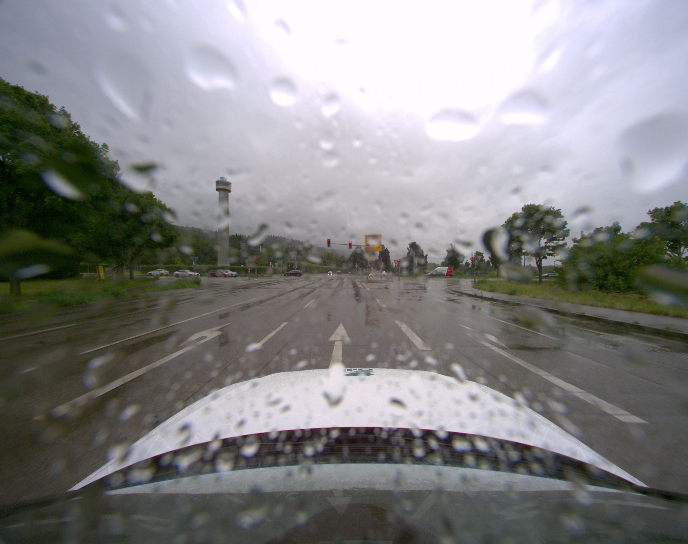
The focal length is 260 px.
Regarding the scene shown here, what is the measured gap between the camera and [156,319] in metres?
8.40

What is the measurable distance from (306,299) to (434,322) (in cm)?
771

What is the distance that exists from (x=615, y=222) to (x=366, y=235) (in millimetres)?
30092

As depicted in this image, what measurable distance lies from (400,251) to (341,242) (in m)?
9.28

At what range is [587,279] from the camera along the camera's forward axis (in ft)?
74.0

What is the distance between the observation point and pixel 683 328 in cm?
654

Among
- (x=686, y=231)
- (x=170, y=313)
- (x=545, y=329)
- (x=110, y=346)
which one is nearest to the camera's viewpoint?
(x=110, y=346)

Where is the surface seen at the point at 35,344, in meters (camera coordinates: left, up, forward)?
(6.74, -1.57, 5.53)

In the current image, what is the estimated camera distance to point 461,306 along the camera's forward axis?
1139 centimetres

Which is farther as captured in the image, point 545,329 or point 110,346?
point 545,329

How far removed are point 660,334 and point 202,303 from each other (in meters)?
16.0

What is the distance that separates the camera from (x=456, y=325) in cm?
730

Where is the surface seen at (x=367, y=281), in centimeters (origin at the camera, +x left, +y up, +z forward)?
(-238, -137, 3292)

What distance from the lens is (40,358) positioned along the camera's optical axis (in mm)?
4695

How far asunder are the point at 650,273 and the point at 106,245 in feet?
147

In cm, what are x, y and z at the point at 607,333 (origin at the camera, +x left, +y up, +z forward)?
(-666, -160, 662)

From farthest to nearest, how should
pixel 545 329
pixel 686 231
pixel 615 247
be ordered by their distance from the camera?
pixel 686 231 > pixel 615 247 > pixel 545 329

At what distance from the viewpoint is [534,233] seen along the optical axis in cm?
3342

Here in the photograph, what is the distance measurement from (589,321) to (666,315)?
85.1 inches

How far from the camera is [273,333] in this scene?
21.0 ft

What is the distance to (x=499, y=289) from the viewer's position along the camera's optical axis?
18185mm

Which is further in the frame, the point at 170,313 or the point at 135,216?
the point at 135,216

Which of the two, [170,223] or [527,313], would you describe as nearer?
[527,313]
